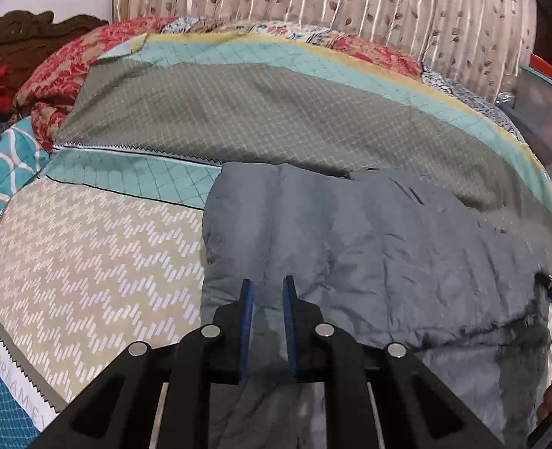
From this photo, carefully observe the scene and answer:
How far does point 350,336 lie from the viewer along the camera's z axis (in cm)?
7.4

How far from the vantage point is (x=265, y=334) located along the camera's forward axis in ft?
0.496

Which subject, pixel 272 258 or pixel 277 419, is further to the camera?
pixel 272 258

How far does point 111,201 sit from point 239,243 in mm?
229

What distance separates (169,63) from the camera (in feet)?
1.232

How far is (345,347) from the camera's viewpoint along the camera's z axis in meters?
0.069

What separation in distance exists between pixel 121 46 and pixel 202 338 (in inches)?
24.32

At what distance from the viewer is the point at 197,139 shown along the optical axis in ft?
1.083

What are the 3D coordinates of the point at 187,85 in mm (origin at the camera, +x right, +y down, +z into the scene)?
(-157, -254, 356)

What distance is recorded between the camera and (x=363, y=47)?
0.418 metres

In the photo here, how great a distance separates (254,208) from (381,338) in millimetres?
156

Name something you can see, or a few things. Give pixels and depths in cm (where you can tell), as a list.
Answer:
- grey garment [361,257]
- red flowery quilt [57,77]
- bedspread [84,273]: 19.9 cm

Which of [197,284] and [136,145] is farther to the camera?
[136,145]

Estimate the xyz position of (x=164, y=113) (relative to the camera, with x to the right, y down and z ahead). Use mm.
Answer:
(-192, -194, 345)

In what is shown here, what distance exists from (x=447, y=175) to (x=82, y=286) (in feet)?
1.861

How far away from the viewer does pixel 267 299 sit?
17.0cm

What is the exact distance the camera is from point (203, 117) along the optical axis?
0.341 m
